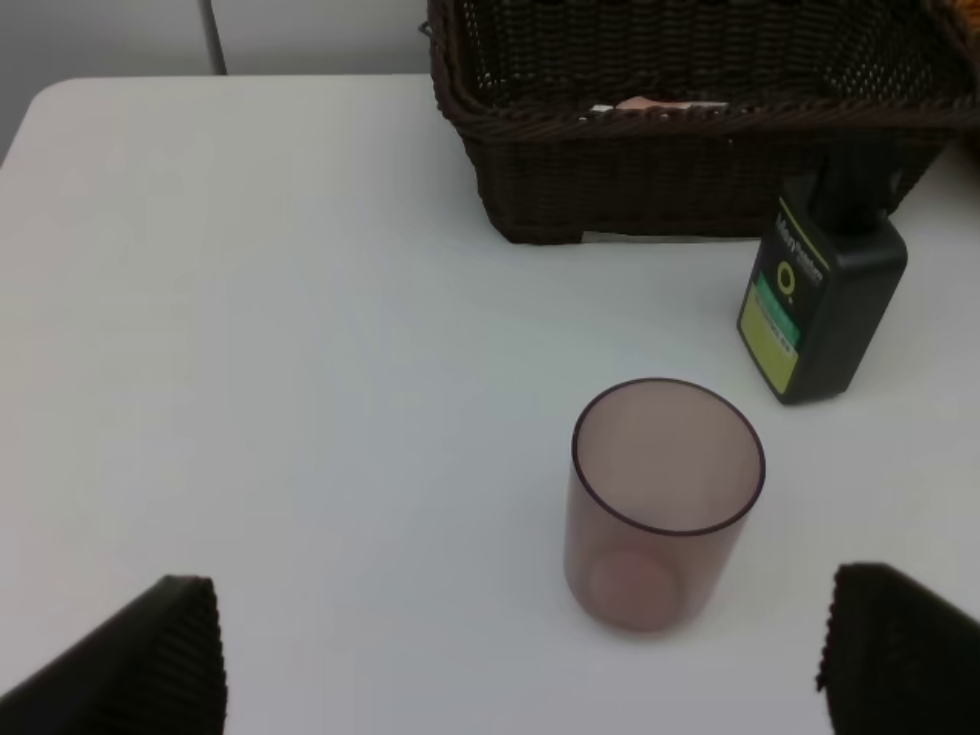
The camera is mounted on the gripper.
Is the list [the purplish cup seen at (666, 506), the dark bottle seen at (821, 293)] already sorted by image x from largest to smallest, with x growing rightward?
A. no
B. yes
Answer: A.
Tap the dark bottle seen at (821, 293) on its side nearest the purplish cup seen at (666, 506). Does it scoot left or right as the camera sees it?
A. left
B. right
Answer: B.
